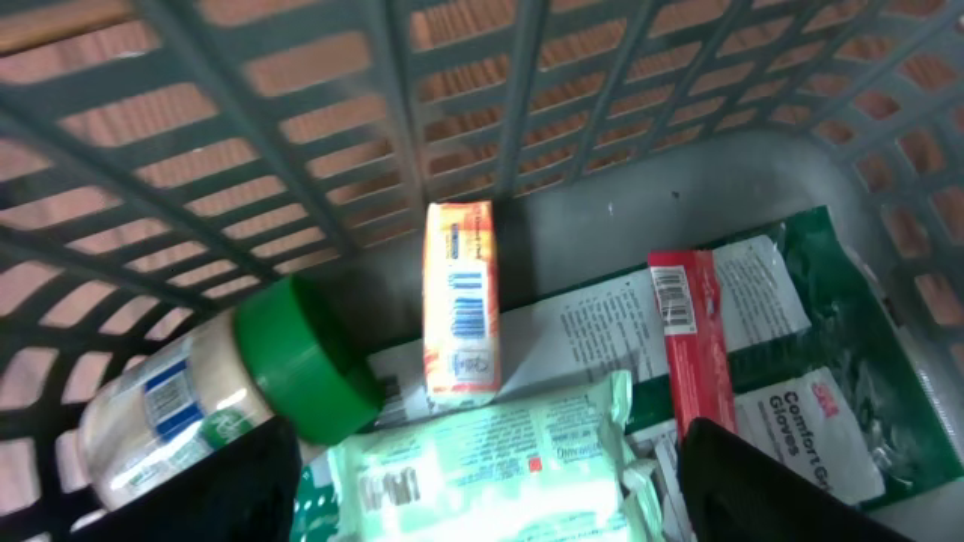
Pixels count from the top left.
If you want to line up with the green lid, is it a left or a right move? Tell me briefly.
Left, no doubt.

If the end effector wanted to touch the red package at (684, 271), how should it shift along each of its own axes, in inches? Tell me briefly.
You'd move 3.7 in right, 1.2 in down and 5.4 in forward.

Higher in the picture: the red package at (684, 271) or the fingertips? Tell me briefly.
In the picture, the red package at (684, 271) appears higher than the fingertips.

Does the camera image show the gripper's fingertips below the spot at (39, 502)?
No.

